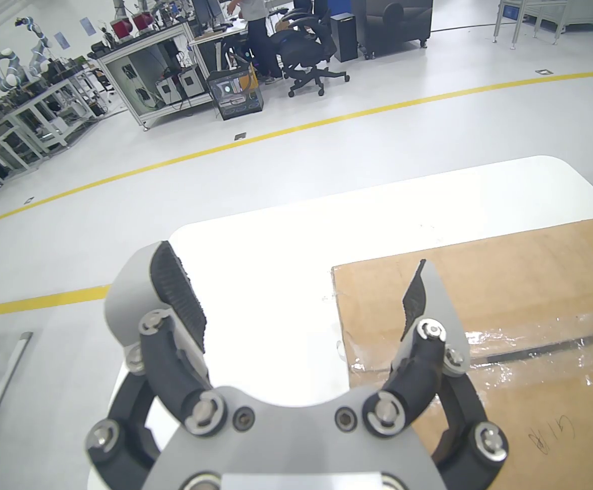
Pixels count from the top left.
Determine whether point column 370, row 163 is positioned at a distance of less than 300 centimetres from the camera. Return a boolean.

True

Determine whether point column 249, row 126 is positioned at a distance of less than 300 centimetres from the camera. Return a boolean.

True

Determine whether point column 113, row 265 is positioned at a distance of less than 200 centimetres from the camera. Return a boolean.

True

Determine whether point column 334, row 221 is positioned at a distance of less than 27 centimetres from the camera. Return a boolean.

False

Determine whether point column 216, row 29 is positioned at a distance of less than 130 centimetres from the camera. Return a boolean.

False

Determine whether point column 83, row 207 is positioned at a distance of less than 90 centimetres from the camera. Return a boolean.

False

